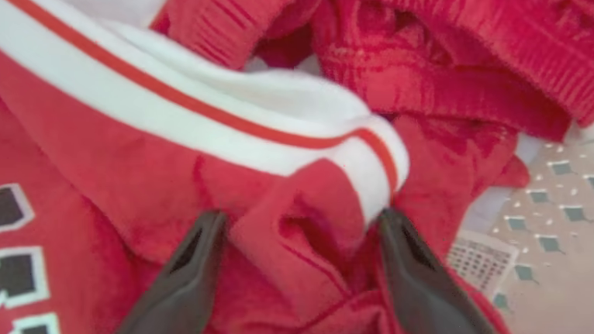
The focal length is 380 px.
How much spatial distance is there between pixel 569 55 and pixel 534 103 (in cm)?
2.2

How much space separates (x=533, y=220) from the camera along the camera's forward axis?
118mm

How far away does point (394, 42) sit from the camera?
0.115m

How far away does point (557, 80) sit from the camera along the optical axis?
0.110m

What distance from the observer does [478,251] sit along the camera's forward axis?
0.409 feet

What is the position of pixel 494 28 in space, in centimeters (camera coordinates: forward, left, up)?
(10.1, -5.2, 3.7)

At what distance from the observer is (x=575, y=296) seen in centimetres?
10.0

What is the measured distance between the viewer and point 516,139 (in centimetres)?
12.3

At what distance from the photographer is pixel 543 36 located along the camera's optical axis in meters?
0.101

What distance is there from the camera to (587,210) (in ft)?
0.351

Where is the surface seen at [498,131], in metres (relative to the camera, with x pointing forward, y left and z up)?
(0.123, -0.065, 0.012)

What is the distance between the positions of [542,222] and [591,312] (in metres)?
0.029

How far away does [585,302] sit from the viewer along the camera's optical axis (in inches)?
3.83

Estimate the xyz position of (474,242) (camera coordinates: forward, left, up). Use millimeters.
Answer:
(126, -60, -26)
